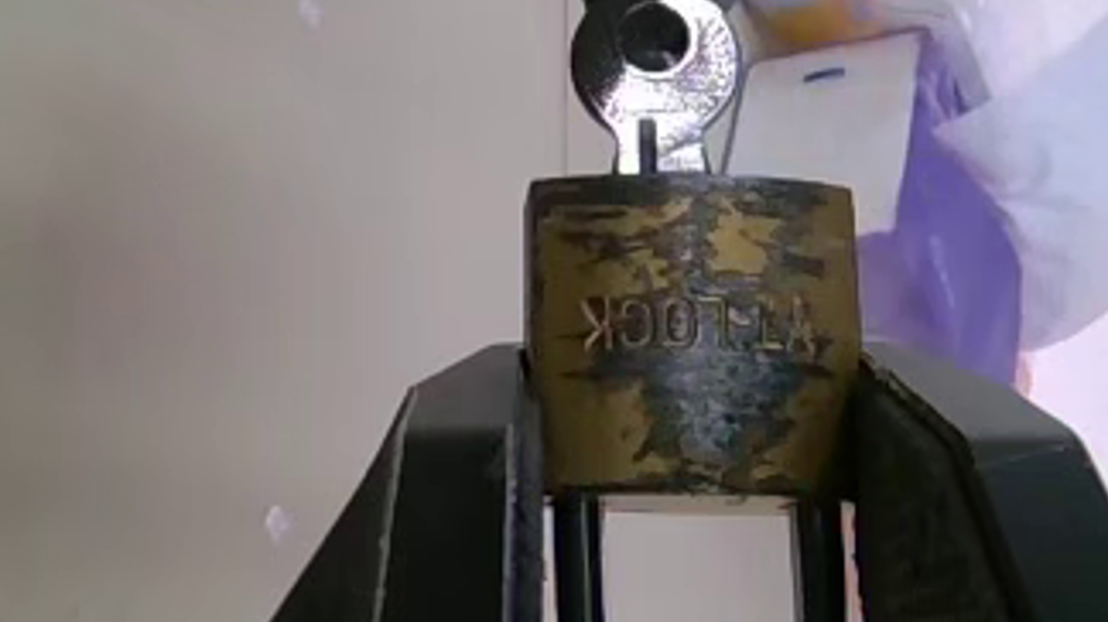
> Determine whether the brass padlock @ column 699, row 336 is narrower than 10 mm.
no
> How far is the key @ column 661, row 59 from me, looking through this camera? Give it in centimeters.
10.6 cm
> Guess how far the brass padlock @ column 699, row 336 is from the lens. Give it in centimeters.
9.4 cm
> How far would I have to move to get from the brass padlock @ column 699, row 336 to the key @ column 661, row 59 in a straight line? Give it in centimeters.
2.4 cm
